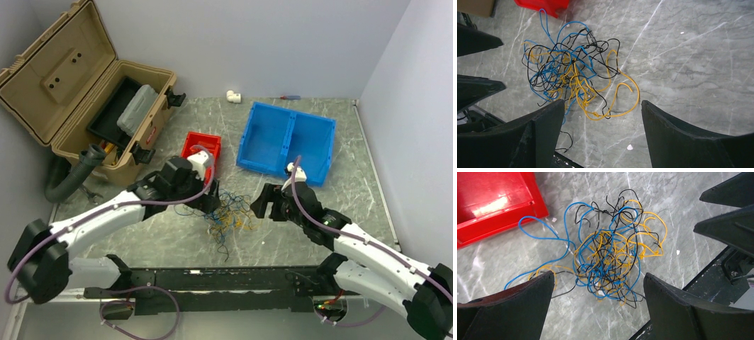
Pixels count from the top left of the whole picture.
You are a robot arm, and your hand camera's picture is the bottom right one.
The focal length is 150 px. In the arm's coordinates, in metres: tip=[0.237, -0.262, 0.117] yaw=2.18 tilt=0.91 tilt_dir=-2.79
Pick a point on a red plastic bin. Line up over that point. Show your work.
Red plastic bin: pixel (492, 203)
Going straight down, the gripper lands at: (581, 265)
Error right in the picture ~ -0.125 m
Error up in the picture ~ 0.088 m
Picture right, in the arm's axes = (cos(yaw), sin(yaw)) = (cos(2.18), sin(2.18)) = (-0.572, 0.820)
Picture up, in the arm's axes = (-sin(yaw), cos(yaw)) = (-0.820, -0.572)
Move = error right * picture right + error up * picture up = -0.125 * (-0.572, 0.820) + 0.088 * (-0.820, -0.572) = (-0.001, -0.153) m
Goal = tip + move = (0.237, -0.262) + (-0.001, -0.153) = (0.236, -0.415) m
Distance to move = sqrt((-0.001)**2 + (-0.153)**2) = 0.153 m
Lined up to begin with (within 0.02 m)? 0.153 >= 0.02, so no
